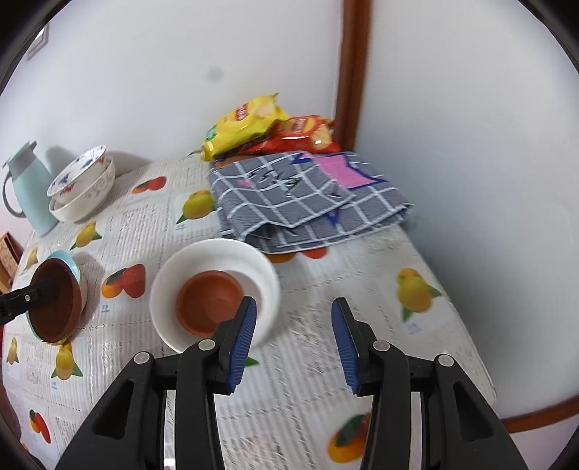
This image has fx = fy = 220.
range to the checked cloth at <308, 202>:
0.301 metres
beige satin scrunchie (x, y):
No beige satin scrunchie visible
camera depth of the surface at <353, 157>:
0.371 metres
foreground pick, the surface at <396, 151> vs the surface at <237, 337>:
The surface at <237, 337>
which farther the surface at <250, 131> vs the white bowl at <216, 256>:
The surface at <250, 131>
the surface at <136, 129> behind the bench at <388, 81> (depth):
Not visible
